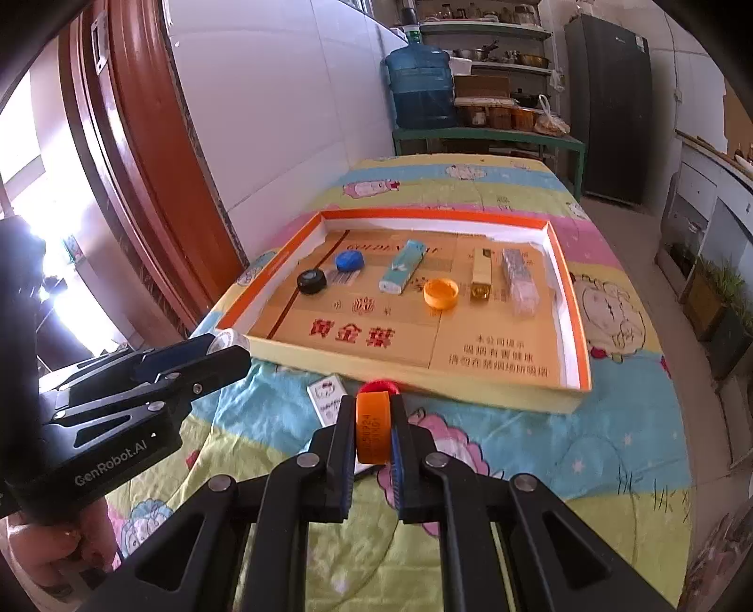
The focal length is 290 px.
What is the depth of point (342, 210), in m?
0.364
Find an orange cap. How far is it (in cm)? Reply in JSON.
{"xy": [373, 426], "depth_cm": 10.2}
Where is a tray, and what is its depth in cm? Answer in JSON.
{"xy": [471, 391], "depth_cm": 17.5}
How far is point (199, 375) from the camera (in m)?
0.117
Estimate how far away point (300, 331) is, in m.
0.259
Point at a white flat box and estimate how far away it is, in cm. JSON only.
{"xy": [327, 396], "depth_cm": 19.9}
